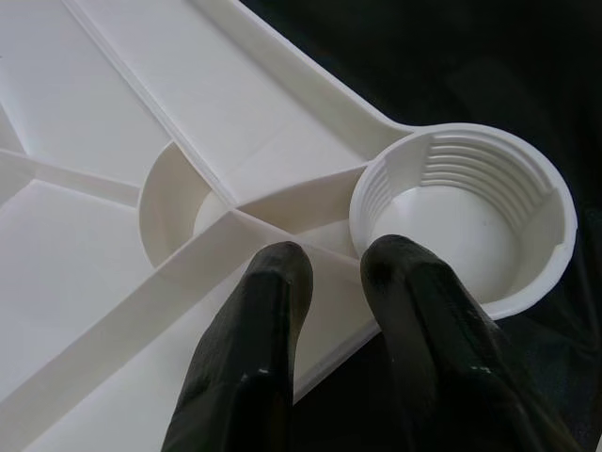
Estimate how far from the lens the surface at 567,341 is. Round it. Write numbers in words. Eleven centimetres
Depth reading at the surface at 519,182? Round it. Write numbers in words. Thirteen centimetres
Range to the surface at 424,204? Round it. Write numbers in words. Fourteen centimetres
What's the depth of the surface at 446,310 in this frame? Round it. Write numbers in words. Six centimetres
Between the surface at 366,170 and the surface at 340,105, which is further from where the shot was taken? The surface at 340,105
